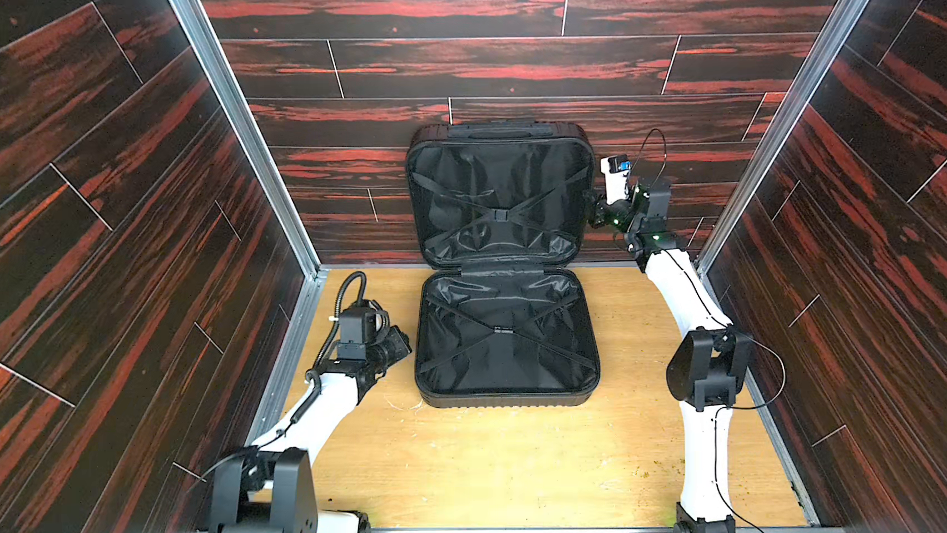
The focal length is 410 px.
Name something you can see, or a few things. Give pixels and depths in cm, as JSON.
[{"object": "black hard-shell suitcase", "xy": [500, 209], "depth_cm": 97.8}]
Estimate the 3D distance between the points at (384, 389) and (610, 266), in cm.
72.3
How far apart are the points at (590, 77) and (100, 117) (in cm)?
83.6
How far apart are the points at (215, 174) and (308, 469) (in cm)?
69.8
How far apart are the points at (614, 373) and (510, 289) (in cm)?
35.1
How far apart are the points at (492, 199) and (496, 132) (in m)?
0.202
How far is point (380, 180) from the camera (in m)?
1.019
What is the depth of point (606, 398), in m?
0.953
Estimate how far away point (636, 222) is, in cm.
76.6
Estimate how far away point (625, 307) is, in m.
1.130
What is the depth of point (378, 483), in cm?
84.3
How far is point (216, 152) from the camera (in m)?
0.837
